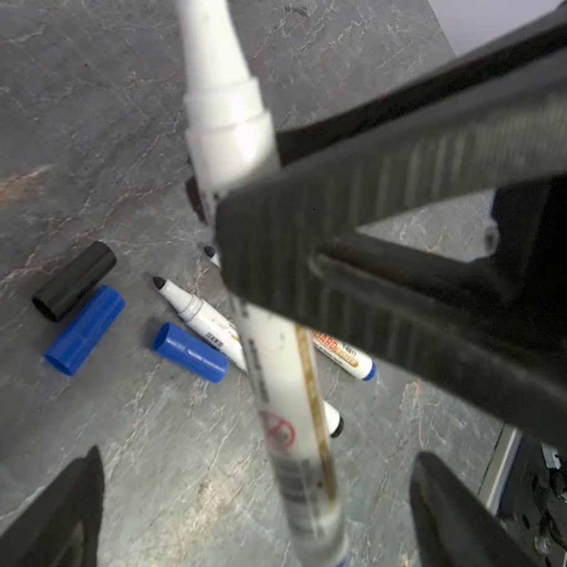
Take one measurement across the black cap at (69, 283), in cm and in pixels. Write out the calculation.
Physical size ≈ 3.5 cm
Endpoints: (41, 312), (107, 246)
Size in the image = √((107 − 41)² + (312 − 246)²) = 93 px
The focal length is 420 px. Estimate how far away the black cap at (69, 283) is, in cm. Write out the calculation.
Distance from the camera = focal length × physical size ÷ size in the image = 420 × 3.5 ÷ 93 = 15.8 cm
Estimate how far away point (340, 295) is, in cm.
6.2
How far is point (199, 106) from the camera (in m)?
0.060
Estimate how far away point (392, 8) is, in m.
0.441
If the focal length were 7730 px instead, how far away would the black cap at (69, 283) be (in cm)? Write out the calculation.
Distance from the camera = focal length × physical size ÷ size in the image = 7730 × 3.5 ÷ 93 = 290.9 cm
